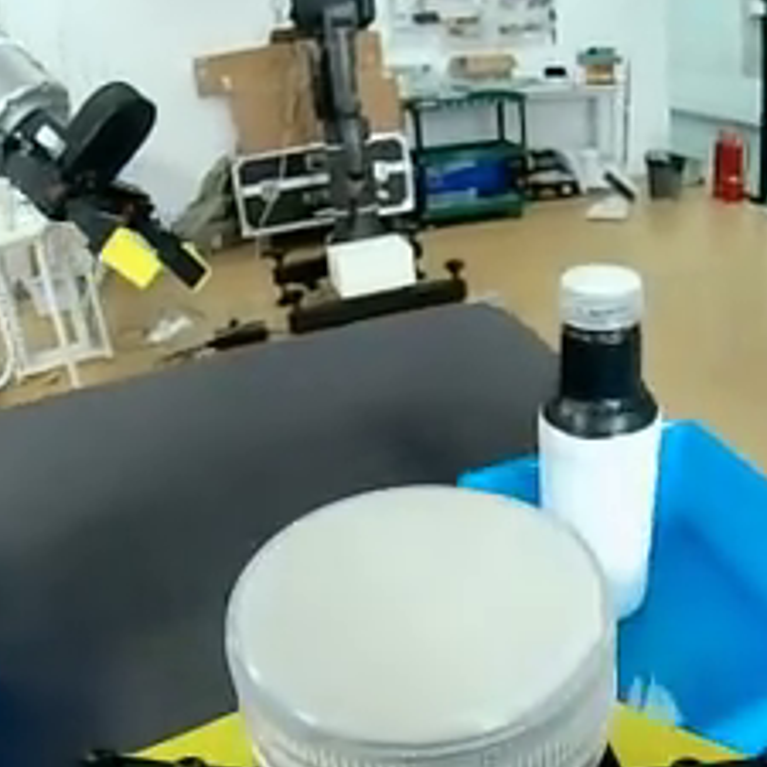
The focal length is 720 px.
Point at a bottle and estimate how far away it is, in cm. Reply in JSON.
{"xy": [598, 417], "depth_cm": 34.3}
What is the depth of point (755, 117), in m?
3.940
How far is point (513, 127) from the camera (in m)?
4.170
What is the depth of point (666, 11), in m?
4.250
